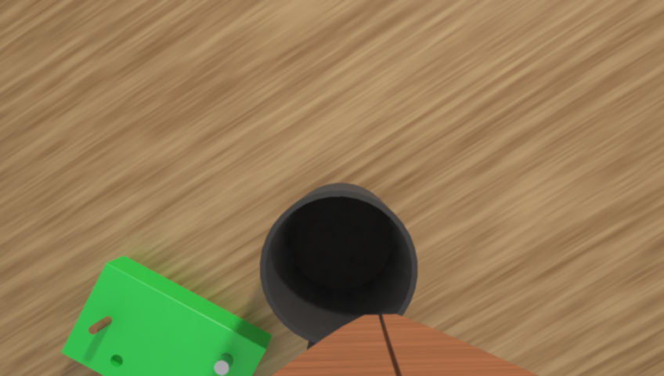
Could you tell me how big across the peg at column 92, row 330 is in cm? 0.6 centimetres.
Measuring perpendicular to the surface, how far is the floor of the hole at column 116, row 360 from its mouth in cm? 0.6 centimetres.
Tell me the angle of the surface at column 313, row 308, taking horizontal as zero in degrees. 90 deg.
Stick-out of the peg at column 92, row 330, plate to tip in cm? 1.9 centimetres.
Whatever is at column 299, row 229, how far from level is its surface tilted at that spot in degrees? 0 deg.
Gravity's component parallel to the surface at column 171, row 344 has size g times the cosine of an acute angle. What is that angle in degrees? 90 deg.
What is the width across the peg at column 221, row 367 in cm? 1.0 centimetres.
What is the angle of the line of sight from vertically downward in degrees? 3 deg.
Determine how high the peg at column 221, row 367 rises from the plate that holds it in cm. 1.2 centimetres.
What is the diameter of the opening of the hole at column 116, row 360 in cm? 0.9 centimetres.
